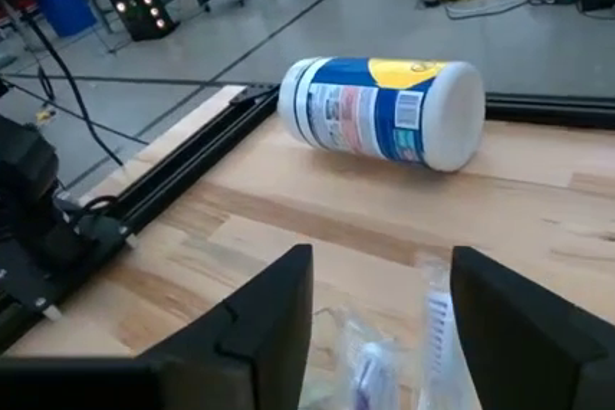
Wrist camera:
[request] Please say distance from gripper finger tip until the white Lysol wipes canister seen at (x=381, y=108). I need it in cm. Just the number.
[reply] 35.8
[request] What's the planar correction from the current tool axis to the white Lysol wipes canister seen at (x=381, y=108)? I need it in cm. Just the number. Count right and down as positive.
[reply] 3.0, 3.4
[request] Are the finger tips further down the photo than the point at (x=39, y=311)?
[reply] no
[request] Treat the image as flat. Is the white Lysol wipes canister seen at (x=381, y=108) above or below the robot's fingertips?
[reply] above
